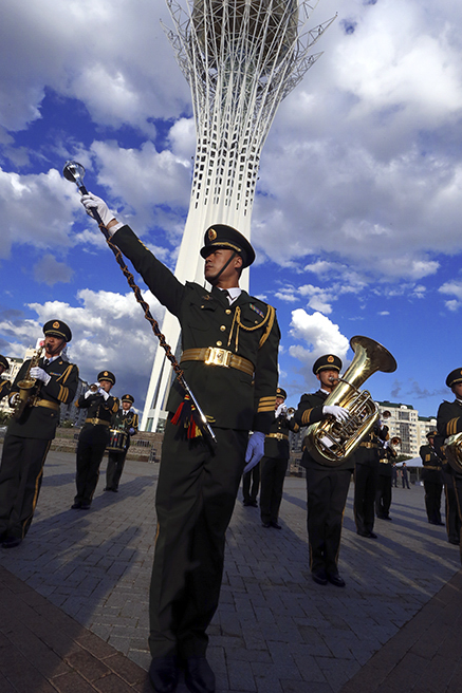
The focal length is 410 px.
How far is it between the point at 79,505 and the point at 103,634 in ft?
16.3

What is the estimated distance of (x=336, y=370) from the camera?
19.2 feet

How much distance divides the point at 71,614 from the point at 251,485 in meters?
8.35

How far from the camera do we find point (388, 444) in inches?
404

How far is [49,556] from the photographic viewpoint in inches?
174

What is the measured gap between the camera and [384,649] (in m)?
3.11

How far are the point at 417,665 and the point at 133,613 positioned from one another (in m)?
2.10

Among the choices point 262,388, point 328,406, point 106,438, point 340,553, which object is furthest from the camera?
point 106,438

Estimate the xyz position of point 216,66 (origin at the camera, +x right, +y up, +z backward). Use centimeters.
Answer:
(-152, 2857, -4173)

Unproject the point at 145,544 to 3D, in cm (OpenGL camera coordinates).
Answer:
(-111, -257, -532)

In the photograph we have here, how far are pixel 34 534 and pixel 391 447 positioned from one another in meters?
8.73

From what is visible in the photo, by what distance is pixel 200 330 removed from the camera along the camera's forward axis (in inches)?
117

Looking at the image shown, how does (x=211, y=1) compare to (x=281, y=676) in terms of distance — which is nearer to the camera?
(x=281, y=676)

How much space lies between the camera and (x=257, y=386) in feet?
10.5

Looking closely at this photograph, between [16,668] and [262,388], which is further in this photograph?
[262,388]

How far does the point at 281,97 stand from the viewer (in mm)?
42182

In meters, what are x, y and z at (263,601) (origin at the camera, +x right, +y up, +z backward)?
(0.30, -2.38, -3.85)

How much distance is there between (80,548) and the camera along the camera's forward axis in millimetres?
4827

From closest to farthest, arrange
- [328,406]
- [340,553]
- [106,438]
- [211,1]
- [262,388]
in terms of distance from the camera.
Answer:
[262,388], [328,406], [340,553], [106,438], [211,1]

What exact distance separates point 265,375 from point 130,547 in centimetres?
334

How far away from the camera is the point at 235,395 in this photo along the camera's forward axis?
2818 millimetres

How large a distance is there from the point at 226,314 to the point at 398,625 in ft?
10.2

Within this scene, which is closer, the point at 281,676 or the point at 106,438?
the point at 281,676
